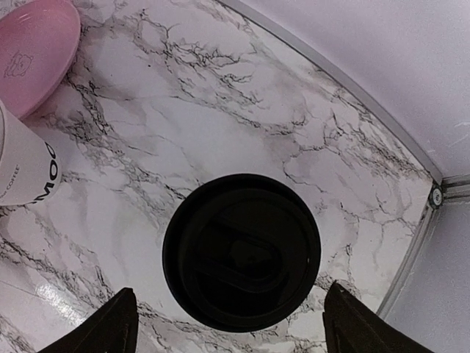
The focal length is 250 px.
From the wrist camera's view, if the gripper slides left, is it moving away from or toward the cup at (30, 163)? toward
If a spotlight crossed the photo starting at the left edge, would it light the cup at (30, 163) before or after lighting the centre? before
